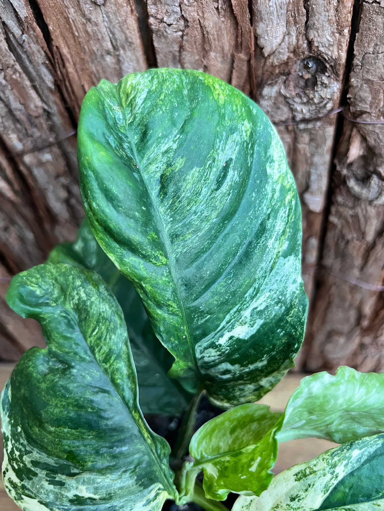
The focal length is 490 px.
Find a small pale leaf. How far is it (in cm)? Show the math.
Position in the image: (236, 451)
Edge pixels: (205, 495), (268, 407)
Size in pixels = √((268 − 205)² + (495 − 407)²) = 108 px
Real size ≈ 4.6 cm
Depth = focal length × real size / size in pixels = 490 × 4.6 / 108 = 20.9 cm
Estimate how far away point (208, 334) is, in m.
0.210
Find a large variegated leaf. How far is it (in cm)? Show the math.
Position in the image: (198, 225)
Edge pixels: (139, 74), (262, 393)
Size in pixels = √((262 − 139)² + (393 − 74)²) = 342 px
Real size ≈ 13.4 cm
Depth = focal length × real size / size in pixels = 490 × 13.4 / 342 = 19.2 cm
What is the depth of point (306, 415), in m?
0.199
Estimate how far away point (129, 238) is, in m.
0.184
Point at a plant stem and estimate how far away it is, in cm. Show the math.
Position in the image: (187, 427)
Edge pixels: (176, 459), (199, 390)
Size in pixels = √((199 − 176)² + (459 − 390)²) = 73 px
Real size ≈ 3.7 cm
Depth = focal length × real size / size in pixels = 490 × 3.7 / 73 = 24.8 cm
